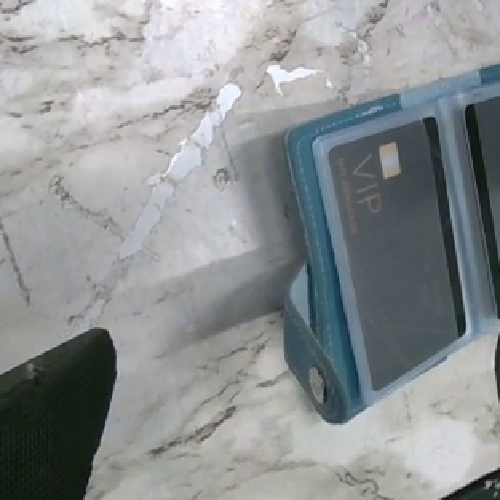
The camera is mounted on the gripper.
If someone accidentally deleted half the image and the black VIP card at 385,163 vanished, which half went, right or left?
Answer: right
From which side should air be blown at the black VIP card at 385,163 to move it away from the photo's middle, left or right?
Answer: left
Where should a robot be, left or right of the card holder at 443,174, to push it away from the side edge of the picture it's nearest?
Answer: right
